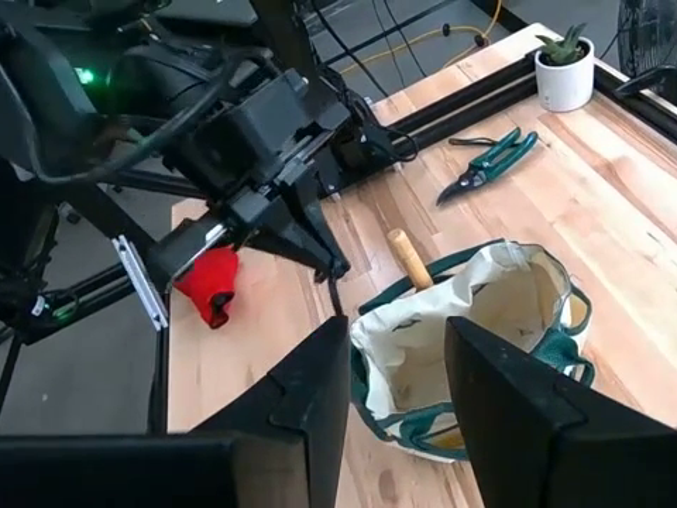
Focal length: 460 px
Question: Camera distance of the spot at <157, 57> (cm)? Number only.
Answer: 28

Question: Distance from the spot at <444, 129> to the spot at <11, 212> (cm)? Number only.
Answer: 301

Question: Which one is farther, camera-wise: the spot at <11, 212> or the spot at <14, 426>?
Answer: spot at <11, 212>

Question: Pick the farther one: the spot at <444, 129> or the spot at <122, 330>.
Answer: spot at <122, 330>

Question: I'm trying to tell which is farther from the camera, the spot at <595, 234> or the spot at <656, 62>.
Answer: spot at <656, 62>

